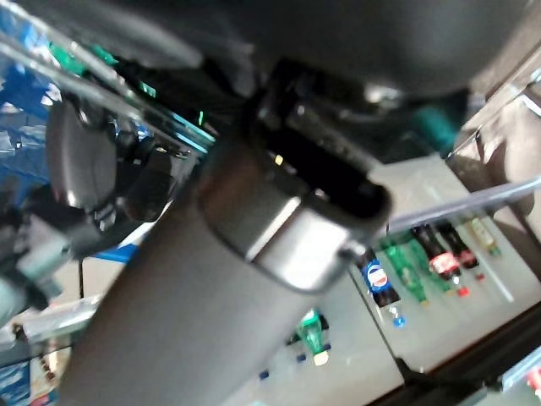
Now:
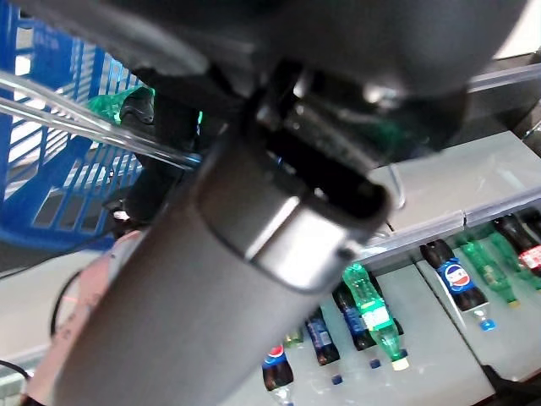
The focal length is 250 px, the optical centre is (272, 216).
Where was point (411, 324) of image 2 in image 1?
[336, 319]
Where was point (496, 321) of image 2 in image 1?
[407, 318]
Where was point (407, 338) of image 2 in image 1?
[331, 333]
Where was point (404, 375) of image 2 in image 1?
[326, 368]
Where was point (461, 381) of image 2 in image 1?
[375, 372]
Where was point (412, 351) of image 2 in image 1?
[335, 344]
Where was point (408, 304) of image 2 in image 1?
[336, 301]
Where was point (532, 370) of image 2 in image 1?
[435, 363]
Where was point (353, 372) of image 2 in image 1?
[281, 366]
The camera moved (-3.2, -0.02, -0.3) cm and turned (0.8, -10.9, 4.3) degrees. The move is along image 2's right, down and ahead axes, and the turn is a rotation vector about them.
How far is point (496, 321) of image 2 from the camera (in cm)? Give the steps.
In image 1: (407, 318)
Lens distortion: small
Without the rotation = (407, 318) rotated by (-0.8, 10.9, -4.3) degrees = (487, 323)
Parallax in x = 487 − 496 = -9 px, too small to triangulate
Depth ≈ 71.0 cm
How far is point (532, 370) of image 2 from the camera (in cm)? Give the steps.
In image 1: (435, 363)
Lens distortion: too large to triangulate
Depth ≈ 63.0 cm
